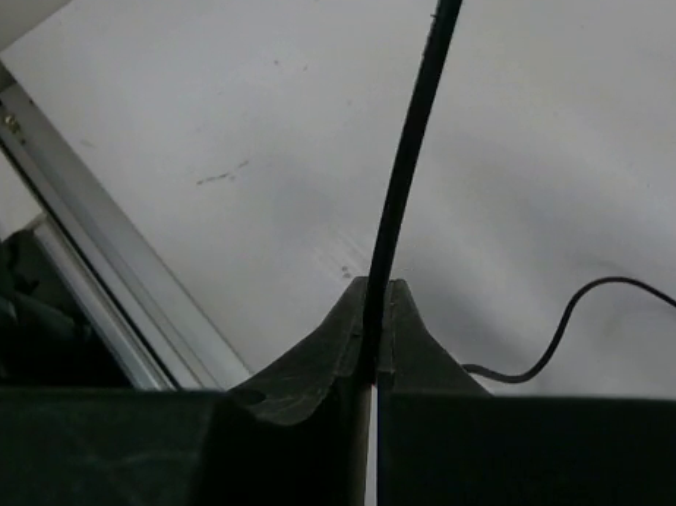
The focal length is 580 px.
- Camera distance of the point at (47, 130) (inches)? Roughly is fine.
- 19 in
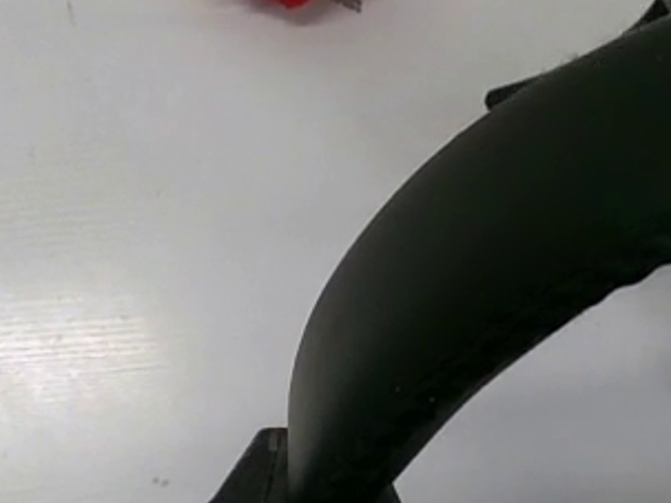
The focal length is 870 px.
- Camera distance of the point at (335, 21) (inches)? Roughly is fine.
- 24 in
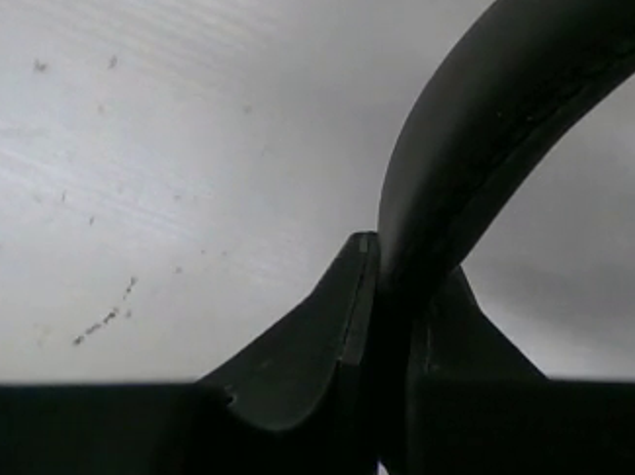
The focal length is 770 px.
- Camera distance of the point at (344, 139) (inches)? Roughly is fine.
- 12 in
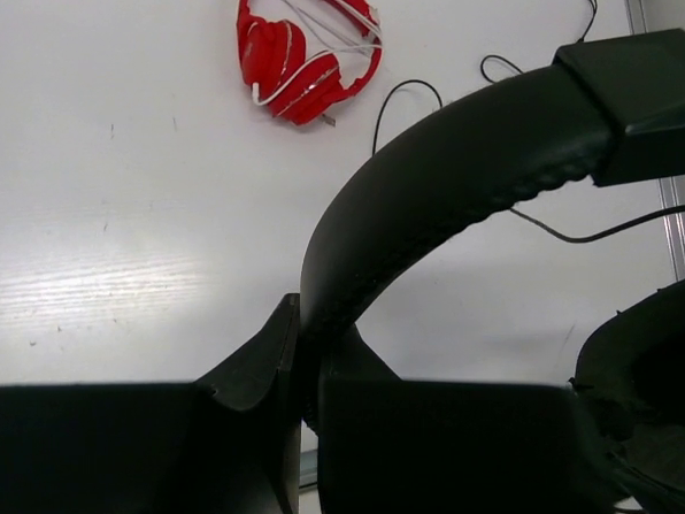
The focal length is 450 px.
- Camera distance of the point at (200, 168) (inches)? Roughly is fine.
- 20 in
